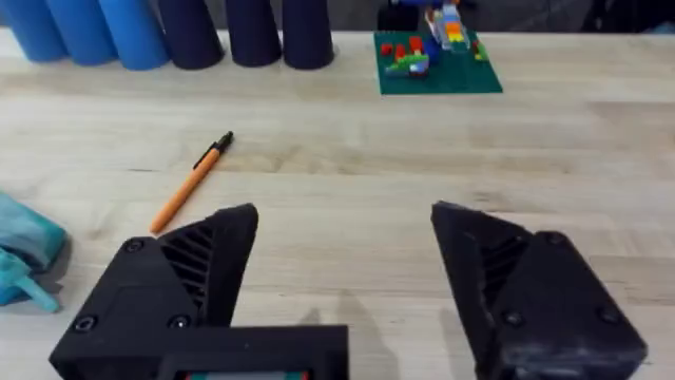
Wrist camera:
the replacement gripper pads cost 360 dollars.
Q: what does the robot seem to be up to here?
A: maybe getting ready to pick something up off the table
Q: closest to cam between the pen located at x=192, y=182 and the surface at x=181, y=97?
A: The pen located at x=192, y=182
Q: Out of the surface at x=53, y=299 and the surface at x=364, y=106, which one is the farther away?
A: The surface at x=364, y=106
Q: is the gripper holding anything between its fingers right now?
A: no, there's nothing between its fingers.
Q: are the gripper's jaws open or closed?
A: the jaws are wide open.
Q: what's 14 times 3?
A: 42
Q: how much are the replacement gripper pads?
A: 360 dollars
